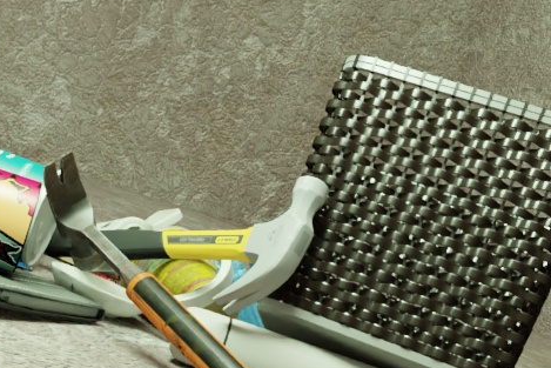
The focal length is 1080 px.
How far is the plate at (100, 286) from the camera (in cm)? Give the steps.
Opposite edges: (51, 259), (137, 316)
Actual span parallel to the image plane ≈ 10.1 cm
Apparent span = sqrt((137 - 51)^2 + (316 - 259)^2) = 103 px
Depth = focal length * actual span / apparent span = 1080 * 10.1 / 103 = 105.9 cm
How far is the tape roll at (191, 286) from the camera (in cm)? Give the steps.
Opposite edges: (137, 263), (231, 263)
Actual span parallel to the image plane ≈ 9.0 cm
Apparent span = 231 - 137 = 94 px
Depth = focal length * actual span / apparent span = 1080 * 9.0 / 94 = 103.4 cm
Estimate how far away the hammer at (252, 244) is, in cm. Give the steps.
Opposite edges: (120, 250), (329, 191)
Actual span parallel to the image plane ≈ 20.3 cm
Apparent span = sqrt((329 - 120)^2 + (250 - 191)^2) = 217 px
Depth = focal length * actual span / apparent span = 1080 * 20.3 / 217 = 101.0 cm
